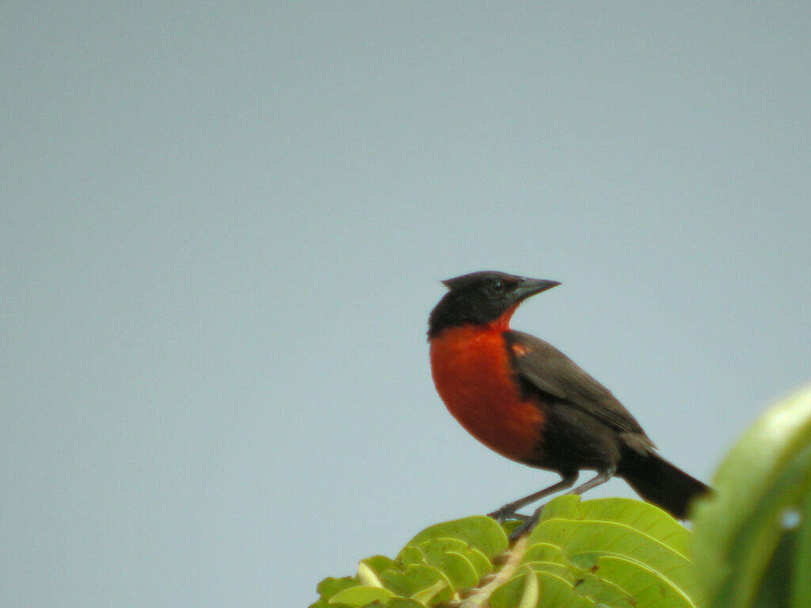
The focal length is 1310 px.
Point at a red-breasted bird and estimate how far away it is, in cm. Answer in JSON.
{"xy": [538, 400], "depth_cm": 59.0}
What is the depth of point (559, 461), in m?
0.59
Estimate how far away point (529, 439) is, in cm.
58.2
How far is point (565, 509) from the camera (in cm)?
36.7
